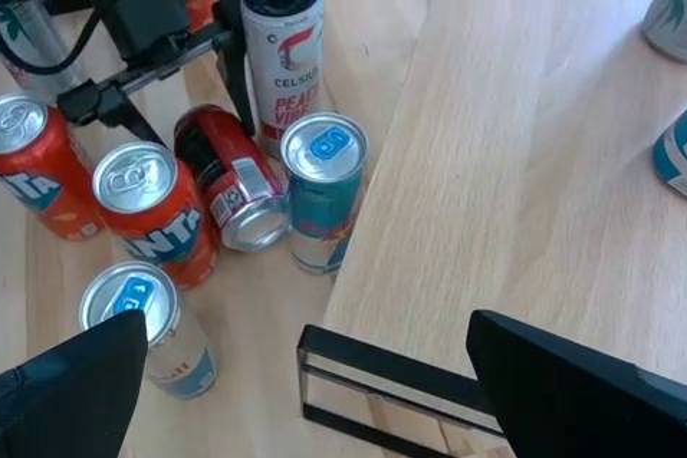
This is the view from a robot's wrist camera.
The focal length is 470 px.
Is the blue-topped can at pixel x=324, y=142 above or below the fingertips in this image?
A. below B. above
B.
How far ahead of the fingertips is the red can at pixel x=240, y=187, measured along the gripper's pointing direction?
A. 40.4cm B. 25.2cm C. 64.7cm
B.
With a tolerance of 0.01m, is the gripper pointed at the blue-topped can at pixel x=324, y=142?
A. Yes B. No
B.
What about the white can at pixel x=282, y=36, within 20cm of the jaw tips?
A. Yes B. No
B.
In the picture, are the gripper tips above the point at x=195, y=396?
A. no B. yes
B.
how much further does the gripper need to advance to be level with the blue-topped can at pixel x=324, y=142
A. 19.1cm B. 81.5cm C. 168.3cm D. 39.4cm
A.
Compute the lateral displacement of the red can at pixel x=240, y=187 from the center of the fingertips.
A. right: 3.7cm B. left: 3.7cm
B.
